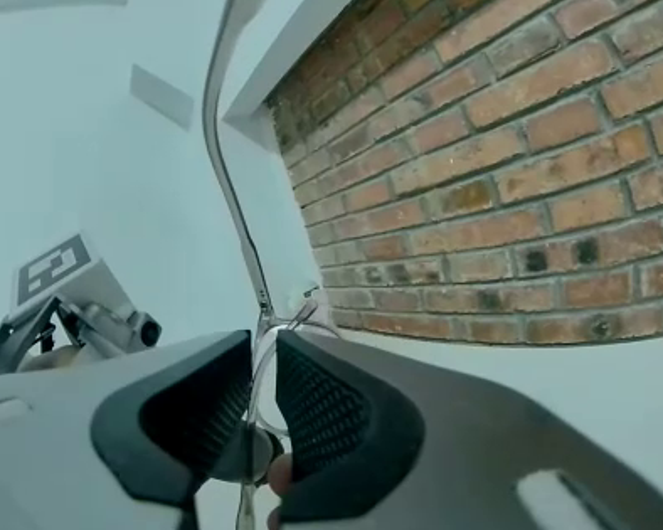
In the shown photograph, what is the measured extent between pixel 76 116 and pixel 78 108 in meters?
0.029

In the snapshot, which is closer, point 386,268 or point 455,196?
point 455,196

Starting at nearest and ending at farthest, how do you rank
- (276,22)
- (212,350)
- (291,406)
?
(212,350)
(291,406)
(276,22)

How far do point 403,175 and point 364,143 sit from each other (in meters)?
0.110

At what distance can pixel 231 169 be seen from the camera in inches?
24.60

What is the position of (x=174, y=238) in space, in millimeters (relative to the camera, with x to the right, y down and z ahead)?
(-392, -55, 560)

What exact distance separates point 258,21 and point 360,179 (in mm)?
405

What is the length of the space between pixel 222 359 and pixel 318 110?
60.9cm

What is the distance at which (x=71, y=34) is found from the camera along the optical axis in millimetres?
320

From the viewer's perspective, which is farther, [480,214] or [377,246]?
[377,246]

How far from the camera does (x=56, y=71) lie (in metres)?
0.324

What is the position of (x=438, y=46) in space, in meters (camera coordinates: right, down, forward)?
(0.200, -0.342, 0.323)

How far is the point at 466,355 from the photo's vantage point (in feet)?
1.479

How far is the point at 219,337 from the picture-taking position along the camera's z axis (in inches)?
3.69

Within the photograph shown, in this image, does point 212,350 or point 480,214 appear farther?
point 480,214

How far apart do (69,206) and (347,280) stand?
73.9cm

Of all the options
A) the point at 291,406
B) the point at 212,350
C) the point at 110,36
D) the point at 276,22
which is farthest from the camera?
the point at 110,36

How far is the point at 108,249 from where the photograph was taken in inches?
18.64

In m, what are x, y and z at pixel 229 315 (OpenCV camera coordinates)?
(-0.258, 0.140, 0.636)

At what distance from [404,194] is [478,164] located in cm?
14.5

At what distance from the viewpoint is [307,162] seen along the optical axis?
0.635m

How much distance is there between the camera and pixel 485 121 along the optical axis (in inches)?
13.26

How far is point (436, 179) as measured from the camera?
42.5cm
